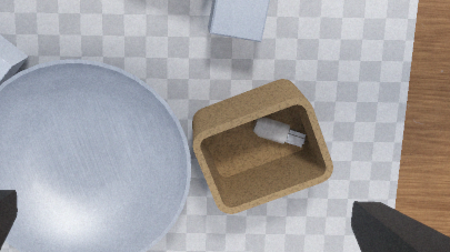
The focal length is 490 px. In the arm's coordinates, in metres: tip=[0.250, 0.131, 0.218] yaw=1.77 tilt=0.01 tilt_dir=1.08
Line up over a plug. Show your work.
Plug: at (278, 131)
Spot straight below the gripper: (187, 29)
Offset right in the image ≈ 0.078 m
Offset up in the image ≈ -0.081 m
Image right, in the arm's axes = (cos(yaw), sin(yaw)) = (cos(1.77), sin(1.77)) = (-0.198, 0.980)
Image up, in the arm's axes = (-sin(yaw), cos(yaw)) = (-0.980, -0.198)
Move = offset right × image right + offset up × image up = 0.078 × (-0.198, 0.980) + (-0.081) × (-0.980, -0.198) = (0.064, 0.092) m
Goal = tip + move = (0.250, 0.131) + (0.064, 0.092) = (0.314, 0.223) m
Length of the move = √(0.064² + 0.092²) = 0.112 m
Already lined up (within 0.02 m)? 0.112 ≥ 0.02, so no
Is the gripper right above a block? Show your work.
Block: at (239, 10)
Spot straight below the gripper: (187, 29)
Offset right in the image ≈ 0.038 m
Offset up in the image ≈ 0.021 m
Image right, in the arm's axes = (cos(yaw), sin(yaw)) = (cos(1.77), sin(1.77)) = (-0.198, 0.980)
Image up, in the arm's axes = (-sin(yaw), cos(yaw)) = (-0.980, -0.198)
Move = offset right × image right + offset up × image up = 0.038 × (-0.198, 0.980) + 0.021 × (-0.980, -0.198) = (-0.028, 0.033) m
Goal = tip + move = (0.250, 0.131) + (-0.028, 0.033) = (0.222, 0.164) m
Length of the move = √((-0.028)² + 0.033²) = 0.043 m
Lined up (within 0.02 m)? 0.043 ≥ 0.02, so no
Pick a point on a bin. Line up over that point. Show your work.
Bin: at (253, 155)
Spot straight below the gripper: (187, 29)
Offset right in the image ≈ 0.062 m
Offset up in the image ≈ -0.108 m
Image right, in the arm's axes = (cos(yaw), sin(yaw)) = (cos(1.77), sin(1.77)) = (-0.198, 0.980)
Image up, in the arm's axes = (-sin(yaw), cos(yaw)) = (-0.980, -0.198)
Move = offset right × image right + offset up × image up = 0.062 × (-0.198, 0.980) + (-0.108) × (-0.980, -0.198) = (0.094, 0.082) m
Goal = tip + move = (0.250, 0.131) + (0.094, 0.082) = (0.344, 0.213) m
Length of the move = √(0.094² + 0.082²) = 0.125 m
Already lined up (within 0.02 m)? 0.125 ≥ 0.02, so no
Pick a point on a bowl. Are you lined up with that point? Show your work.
Bowl: at (81, 162)
Spot straight below the gripper: (187, 29)
Offset right in the image ≈ -0.088 m
Offset up in the image ≈ -0.120 m
Image right, in the arm's axes = (cos(yaw), sin(yaw)) = (cos(1.77), sin(1.77)) = (-0.198, 0.980)
Image up, in the arm's axes = (-sin(yaw), cos(yaw)) = (-0.980, -0.198)
Move = offset right × image right + offset up × image up = -0.088 × (-0.198, 0.980) + (-0.120) × (-0.980, -0.198) = (0.135, -0.062) m
Goal = tip + move = (0.250, 0.131) + (0.135, -0.062) = (0.385, 0.069) m
Length of the move = √(0.135² + (-0.062)²) = 0.149 m
Lined up (within 0.02 m)? 0.149 ≥ 0.02, so no
